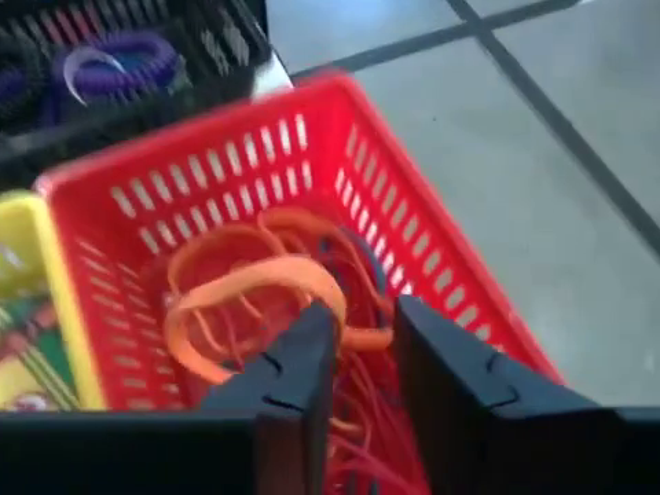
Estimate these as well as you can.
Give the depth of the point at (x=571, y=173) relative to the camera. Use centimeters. 145 centimeters
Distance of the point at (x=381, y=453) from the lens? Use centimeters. 15 centimeters
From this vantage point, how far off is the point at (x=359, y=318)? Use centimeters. 17 centimeters
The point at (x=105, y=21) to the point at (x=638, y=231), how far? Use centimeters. 157 centimeters
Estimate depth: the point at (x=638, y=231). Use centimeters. 137 centimeters
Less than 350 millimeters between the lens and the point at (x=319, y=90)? yep
